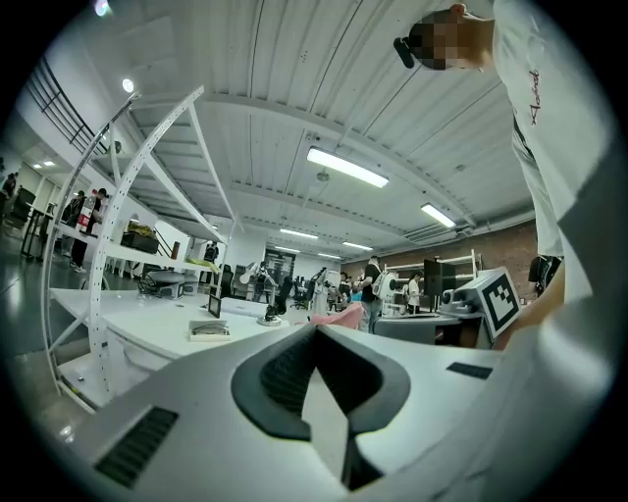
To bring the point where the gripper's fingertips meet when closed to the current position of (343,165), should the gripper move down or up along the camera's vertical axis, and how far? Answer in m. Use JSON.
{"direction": "up", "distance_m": 1.106}

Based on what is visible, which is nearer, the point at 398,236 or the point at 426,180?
the point at 426,180

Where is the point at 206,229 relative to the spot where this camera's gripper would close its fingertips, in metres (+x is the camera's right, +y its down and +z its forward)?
(-1.169, -0.257, 1.300)

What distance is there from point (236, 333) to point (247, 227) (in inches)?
192.35

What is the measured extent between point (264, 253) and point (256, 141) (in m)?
3.585

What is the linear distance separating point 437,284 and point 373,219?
224.8 centimetres

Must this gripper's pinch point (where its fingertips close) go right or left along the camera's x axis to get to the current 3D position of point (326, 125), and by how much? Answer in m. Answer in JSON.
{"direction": "right", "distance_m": 0.144}

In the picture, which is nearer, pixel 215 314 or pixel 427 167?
pixel 215 314

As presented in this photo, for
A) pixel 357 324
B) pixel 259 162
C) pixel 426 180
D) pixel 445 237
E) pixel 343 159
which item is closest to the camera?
pixel 357 324

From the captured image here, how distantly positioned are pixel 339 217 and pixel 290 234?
1.854 meters

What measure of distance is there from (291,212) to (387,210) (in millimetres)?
2446

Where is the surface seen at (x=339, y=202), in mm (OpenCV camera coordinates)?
(596, -1050, 3248)

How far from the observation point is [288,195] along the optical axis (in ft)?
10.357

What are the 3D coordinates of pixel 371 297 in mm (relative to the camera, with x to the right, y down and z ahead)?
(869, 731, 2049)

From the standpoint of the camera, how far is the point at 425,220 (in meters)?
3.225

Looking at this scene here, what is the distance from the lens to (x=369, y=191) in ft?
8.853

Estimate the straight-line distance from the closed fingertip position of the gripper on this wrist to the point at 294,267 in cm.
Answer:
474.0

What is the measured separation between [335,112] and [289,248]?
12.447 ft

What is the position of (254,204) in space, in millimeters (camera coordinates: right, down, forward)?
(-1573, -1196, 3763)

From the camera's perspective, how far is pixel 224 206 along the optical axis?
1734 mm

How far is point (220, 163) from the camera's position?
2191 millimetres

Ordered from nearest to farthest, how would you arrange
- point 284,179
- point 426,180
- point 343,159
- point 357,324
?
point 357,324 → point 343,159 → point 426,180 → point 284,179

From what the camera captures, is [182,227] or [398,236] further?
[398,236]

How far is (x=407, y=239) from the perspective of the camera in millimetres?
4134

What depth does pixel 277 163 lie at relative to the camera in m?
2.275

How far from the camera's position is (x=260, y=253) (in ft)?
15.740

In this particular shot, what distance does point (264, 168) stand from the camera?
7.949 ft
